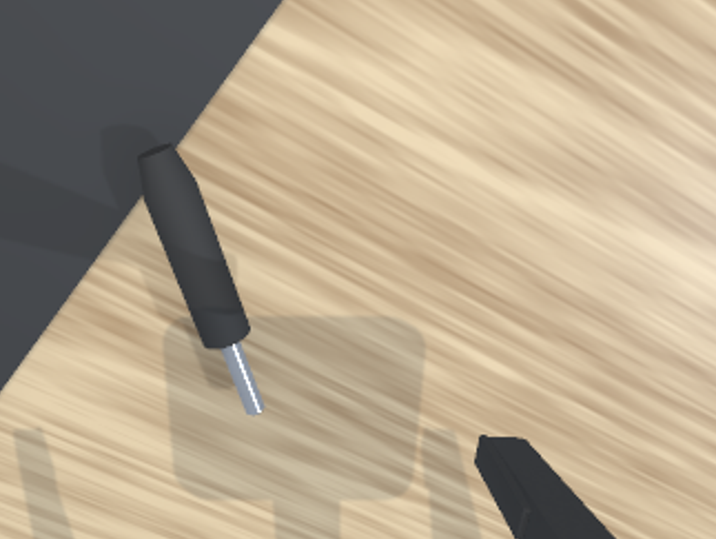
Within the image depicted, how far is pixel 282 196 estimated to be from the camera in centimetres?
13.3

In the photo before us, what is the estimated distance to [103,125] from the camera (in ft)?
0.396

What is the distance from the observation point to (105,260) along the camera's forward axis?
13.0cm

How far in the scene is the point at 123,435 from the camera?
0.144 metres

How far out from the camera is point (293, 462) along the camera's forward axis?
15.4 centimetres

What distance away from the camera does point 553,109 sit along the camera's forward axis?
13.6cm

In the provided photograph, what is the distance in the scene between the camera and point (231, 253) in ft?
0.442

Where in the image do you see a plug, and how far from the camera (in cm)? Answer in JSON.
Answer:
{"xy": [198, 262], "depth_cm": 12.2}

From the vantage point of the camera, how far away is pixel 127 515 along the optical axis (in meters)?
0.152
